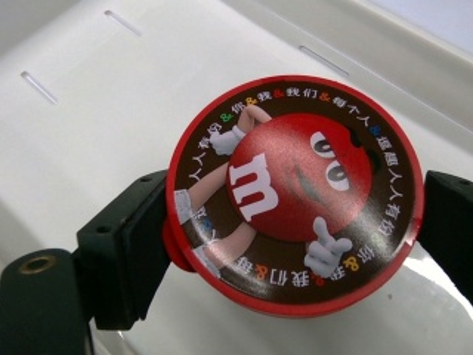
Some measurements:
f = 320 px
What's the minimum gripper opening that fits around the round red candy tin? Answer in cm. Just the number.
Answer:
6.7
